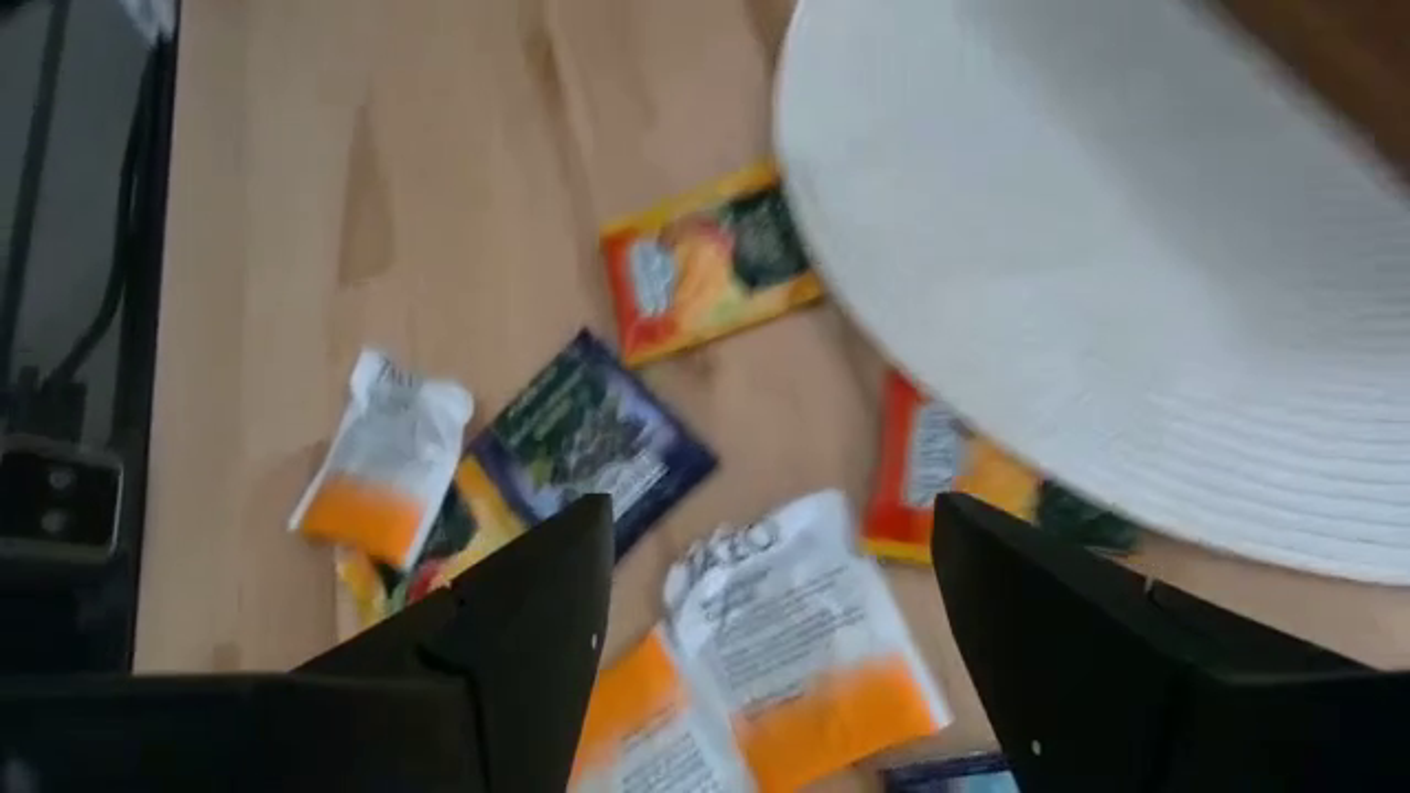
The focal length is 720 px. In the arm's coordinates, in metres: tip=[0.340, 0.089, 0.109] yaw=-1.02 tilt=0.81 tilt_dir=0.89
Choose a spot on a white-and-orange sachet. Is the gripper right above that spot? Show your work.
White-and-orange sachet: at (761, 664)
Where the gripper would land: (886, 606)
Error right in the image ~ -0.038 m
Error up in the image ~ -0.016 m
Image right, in the arm's axes = (cos(yaw), sin(yaw)) = (cos(-1.02), sin(-1.02)) = (0.523, -0.852)
Image up, in the arm's axes = (-sin(yaw), cos(yaw)) = (0.852, 0.523)
Move = error right * image right + error up * image up = -0.038 * (0.523, -0.852) + (-0.016) * (0.852, 0.523) = (-0.034, 0.024) m
Goal = tip + move = (0.340, 0.089) + (-0.034, 0.024) = (0.306, 0.113) m
Length of the move = sqrt((-0.034)**2 + 0.024**2) = 0.042 m
Lined up (within 0.02 m)? 0.042 >= 0.02, so no
